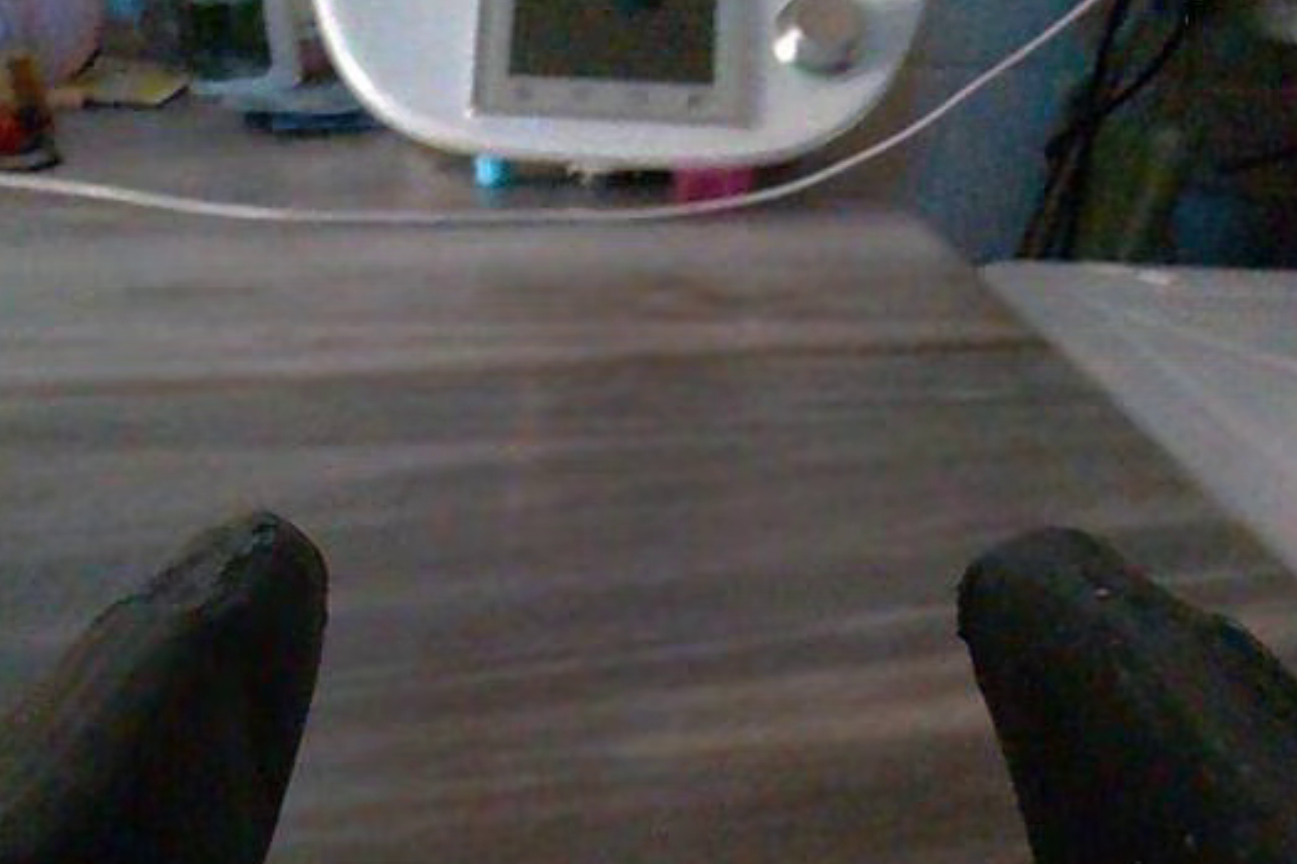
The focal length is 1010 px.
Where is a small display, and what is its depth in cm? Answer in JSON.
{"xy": [610, 28], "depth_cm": 42.4}
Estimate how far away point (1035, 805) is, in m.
0.087
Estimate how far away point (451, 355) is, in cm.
29.6
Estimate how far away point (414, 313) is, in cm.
32.2
